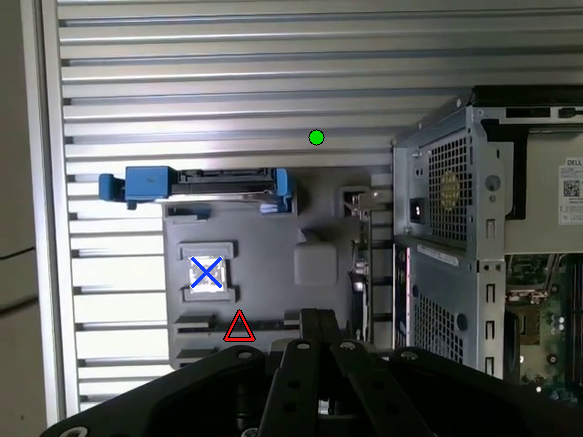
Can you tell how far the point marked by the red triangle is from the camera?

36.6 cm

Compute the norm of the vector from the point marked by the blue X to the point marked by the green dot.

17.7 cm

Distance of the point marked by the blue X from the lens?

35.9 cm

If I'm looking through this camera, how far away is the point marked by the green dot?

37.3 cm

